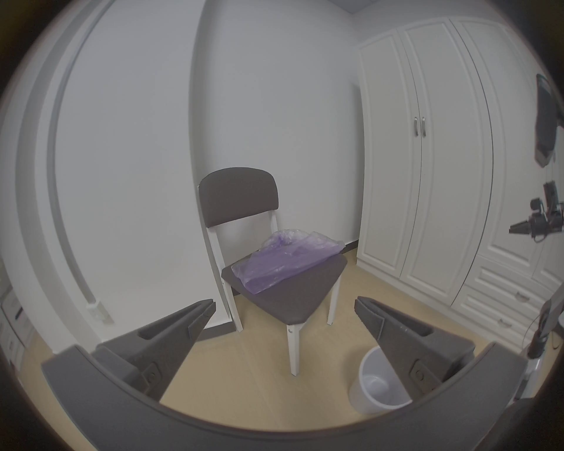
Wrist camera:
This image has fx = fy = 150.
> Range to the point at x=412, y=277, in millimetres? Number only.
767
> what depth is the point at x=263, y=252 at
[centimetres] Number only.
56
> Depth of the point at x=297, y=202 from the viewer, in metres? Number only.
1.04
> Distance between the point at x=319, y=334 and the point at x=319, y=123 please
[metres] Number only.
1.33
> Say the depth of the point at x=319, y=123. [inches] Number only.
37
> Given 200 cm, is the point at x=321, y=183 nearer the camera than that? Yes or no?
yes
